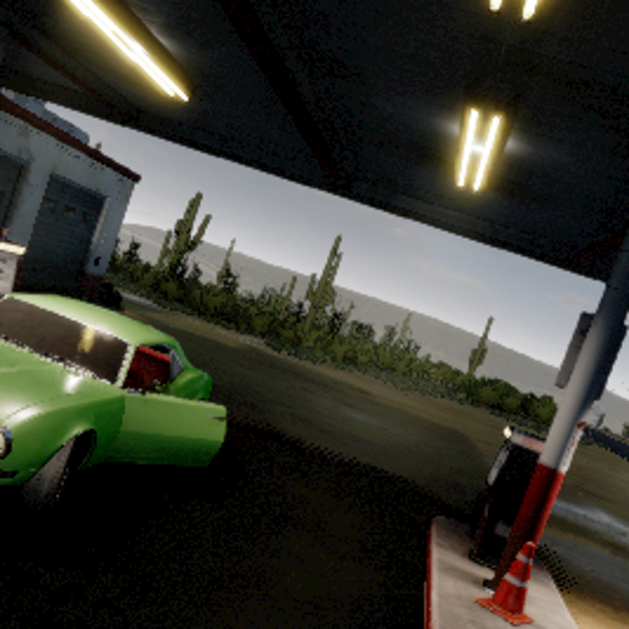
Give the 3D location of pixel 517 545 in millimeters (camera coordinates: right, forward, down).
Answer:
(2000, 7546, 2312)

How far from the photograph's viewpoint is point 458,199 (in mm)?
10480

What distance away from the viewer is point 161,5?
6583 millimetres

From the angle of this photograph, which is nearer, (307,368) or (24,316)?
(24,316)

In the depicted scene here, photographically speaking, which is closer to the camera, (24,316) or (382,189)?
(24,316)

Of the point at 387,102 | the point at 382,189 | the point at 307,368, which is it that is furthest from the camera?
the point at 307,368

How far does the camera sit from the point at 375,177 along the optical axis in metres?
11.0

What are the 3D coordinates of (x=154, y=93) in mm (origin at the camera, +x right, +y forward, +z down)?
(-2236, 10436, -3042)

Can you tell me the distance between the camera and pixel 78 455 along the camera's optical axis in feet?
20.9

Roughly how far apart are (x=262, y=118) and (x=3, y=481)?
5.98 metres

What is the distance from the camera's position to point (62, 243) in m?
21.2

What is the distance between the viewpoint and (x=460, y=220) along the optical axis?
37.5ft

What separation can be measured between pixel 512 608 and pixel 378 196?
21.5ft

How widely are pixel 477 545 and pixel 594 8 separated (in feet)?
20.1

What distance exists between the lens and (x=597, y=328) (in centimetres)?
754

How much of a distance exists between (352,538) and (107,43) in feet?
20.4

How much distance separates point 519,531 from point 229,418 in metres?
6.23

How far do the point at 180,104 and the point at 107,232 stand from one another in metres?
13.4

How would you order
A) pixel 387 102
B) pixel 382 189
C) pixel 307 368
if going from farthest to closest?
pixel 307 368, pixel 382 189, pixel 387 102

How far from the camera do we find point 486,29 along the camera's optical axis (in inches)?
192

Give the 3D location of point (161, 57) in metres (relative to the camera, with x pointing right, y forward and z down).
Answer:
(-1.64, 8.03, -2.71)

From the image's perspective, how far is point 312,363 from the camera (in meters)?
37.2
